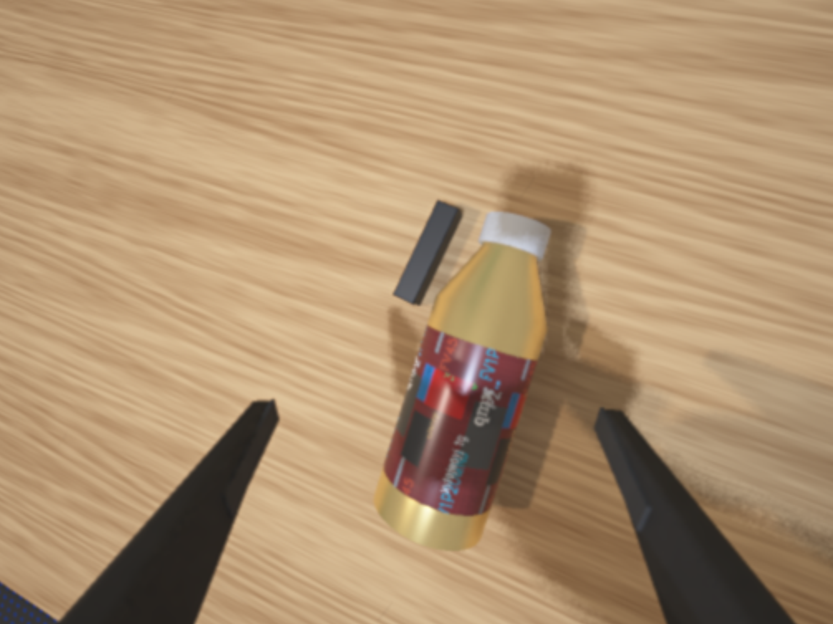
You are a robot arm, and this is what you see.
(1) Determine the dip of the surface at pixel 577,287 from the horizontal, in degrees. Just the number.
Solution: 0
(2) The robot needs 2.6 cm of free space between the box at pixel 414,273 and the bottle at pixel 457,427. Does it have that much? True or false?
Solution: False.
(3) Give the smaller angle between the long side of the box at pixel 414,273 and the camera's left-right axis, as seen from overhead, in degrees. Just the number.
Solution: 64
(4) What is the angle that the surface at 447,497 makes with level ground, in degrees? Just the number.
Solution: 17
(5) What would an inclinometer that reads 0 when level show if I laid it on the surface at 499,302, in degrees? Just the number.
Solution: 27
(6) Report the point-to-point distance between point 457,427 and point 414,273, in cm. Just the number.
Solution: 8.0
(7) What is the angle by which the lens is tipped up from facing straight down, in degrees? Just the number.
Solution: 14
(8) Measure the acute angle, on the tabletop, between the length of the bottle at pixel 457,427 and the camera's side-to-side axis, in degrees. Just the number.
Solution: 72
